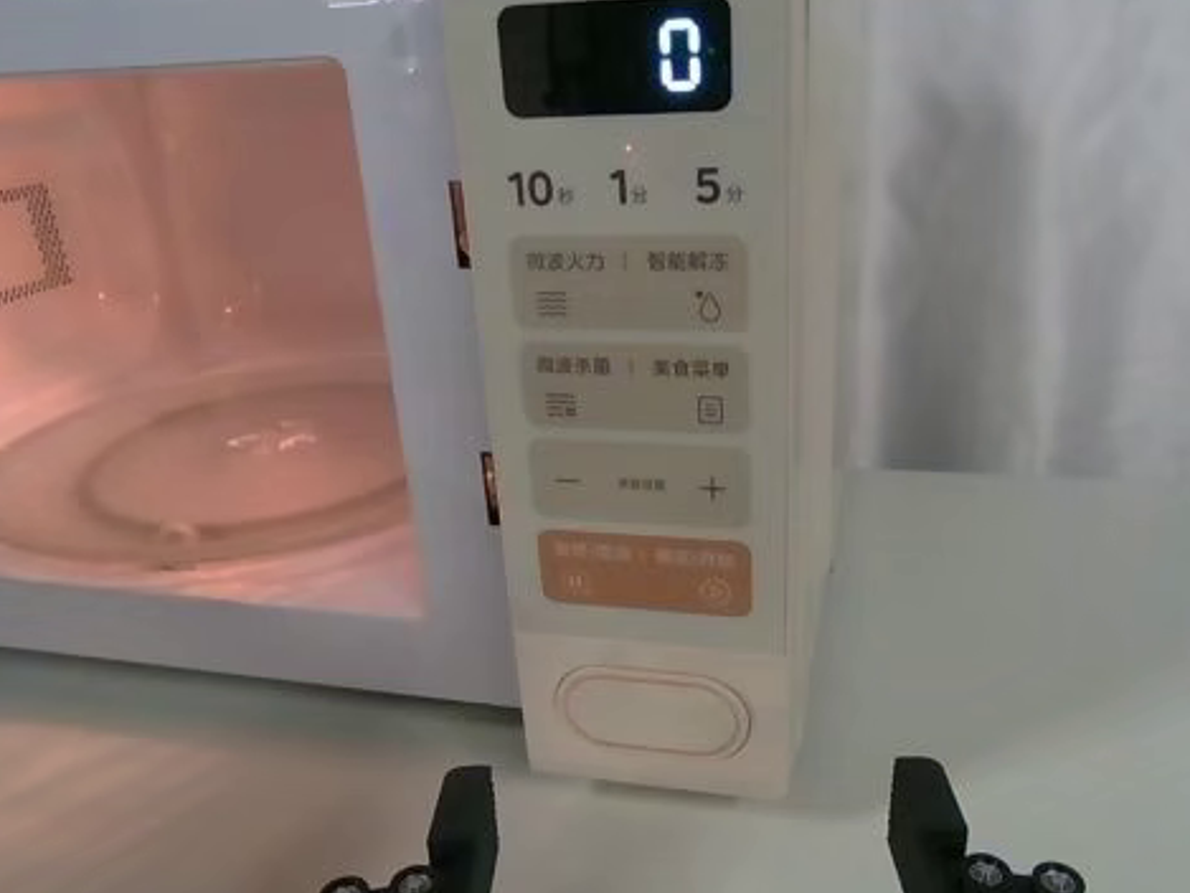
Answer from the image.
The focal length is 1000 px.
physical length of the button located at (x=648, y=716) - 0.057 metres
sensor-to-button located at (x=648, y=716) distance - 0.290 metres
